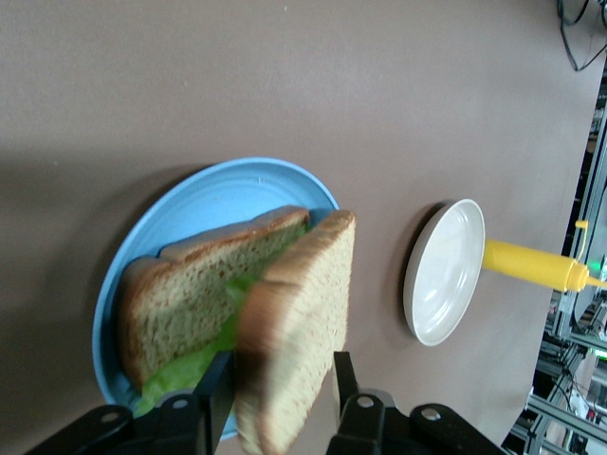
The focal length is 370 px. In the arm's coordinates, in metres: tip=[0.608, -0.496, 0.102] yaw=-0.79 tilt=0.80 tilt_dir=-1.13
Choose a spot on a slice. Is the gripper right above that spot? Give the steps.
Slice: at (175, 303)
Where the gripper would land: (280, 368)
Error right in the image ~ -0.008 m
Error up in the image ~ 0.001 m
Image right, in the arm's axes = (cos(yaw), sin(yaw)) = (cos(-0.79), sin(-0.79)) = (0.704, -0.710)
Image up, in the arm's axes = (-sin(yaw), cos(yaw)) = (0.710, 0.704)
Move = error right * image right + error up * image up = -0.008 * (0.704, -0.710) + 0.001 * (0.710, 0.704) = (-0.005, 0.006) m
Goal = tip + move = (0.608, -0.496) + (-0.005, 0.006) = (0.603, -0.490) m
Distance to move = sqrt((-0.005)**2 + 0.006**2) = 0.008 m
Lined up (within 0.02 m)? 0.008 < 0.02, so yes
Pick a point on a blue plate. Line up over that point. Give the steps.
Blue plate: at (232, 191)
Where the gripper would land: (280, 368)
Error right in the image ~ 0.046 m, after correcting for the viewing angle (in raw pixels, the point is left of the landing spot)
Error up in the image ~ 0.058 m
Image right, in the arm's axes = (cos(yaw), sin(yaw)) = (cos(-0.79), sin(-0.79)) = (0.704, -0.710)
Image up, in the arm's axes = (-sin(yaw), cos(yaw)) = (0.710, 0.704)
Move = error right * image right + error up * image up = 0.046 * (0.704, -0.710) + 0.058 * (0.710, 0.704) = (0.074, 0.008) m
Goal = tip + move = (0.608, -0.496) + (0.074, 0.008) = (0.682, -0.488) m
Distance to move = sqrt(0.074**2 + 0.008**2) = 0.074 m
Already lined up (within 0.02 m)? 0.074 >= 0.02, so no
